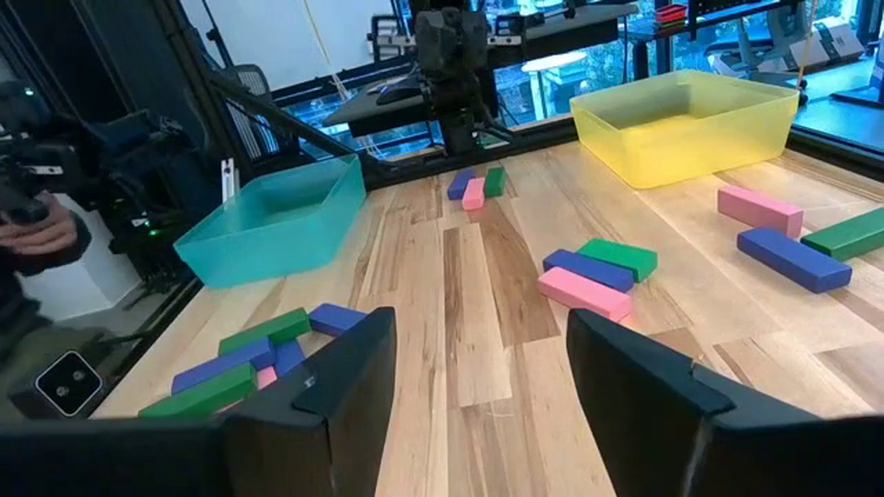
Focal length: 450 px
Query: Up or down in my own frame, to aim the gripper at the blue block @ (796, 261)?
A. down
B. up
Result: A
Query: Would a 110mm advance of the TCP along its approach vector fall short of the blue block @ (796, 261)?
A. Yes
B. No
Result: A
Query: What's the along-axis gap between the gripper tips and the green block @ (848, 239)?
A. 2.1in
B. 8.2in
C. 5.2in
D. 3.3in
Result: B
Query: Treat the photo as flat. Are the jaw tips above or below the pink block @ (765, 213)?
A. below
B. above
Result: A
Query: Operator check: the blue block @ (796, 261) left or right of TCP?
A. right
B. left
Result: A
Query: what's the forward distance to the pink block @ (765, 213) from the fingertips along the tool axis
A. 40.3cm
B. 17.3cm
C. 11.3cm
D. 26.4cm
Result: D
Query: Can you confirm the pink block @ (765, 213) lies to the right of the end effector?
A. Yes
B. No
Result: A
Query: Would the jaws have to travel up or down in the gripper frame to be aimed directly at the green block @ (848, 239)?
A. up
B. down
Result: B
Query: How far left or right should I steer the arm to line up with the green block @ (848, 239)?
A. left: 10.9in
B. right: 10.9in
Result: B
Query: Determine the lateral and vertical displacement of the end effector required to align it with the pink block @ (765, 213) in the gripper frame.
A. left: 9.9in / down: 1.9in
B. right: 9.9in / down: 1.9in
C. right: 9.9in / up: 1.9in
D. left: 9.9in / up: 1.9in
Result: B
